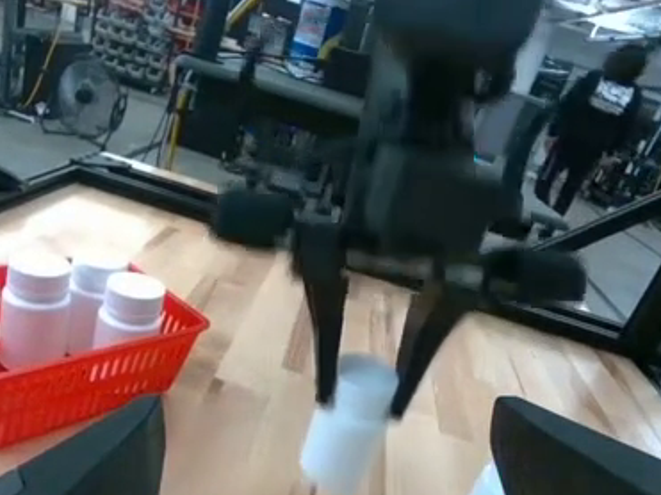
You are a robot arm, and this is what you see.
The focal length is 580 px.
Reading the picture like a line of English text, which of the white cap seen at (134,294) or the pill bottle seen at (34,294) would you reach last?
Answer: the white cap
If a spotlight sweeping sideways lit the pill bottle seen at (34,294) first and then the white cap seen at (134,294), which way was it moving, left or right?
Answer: right
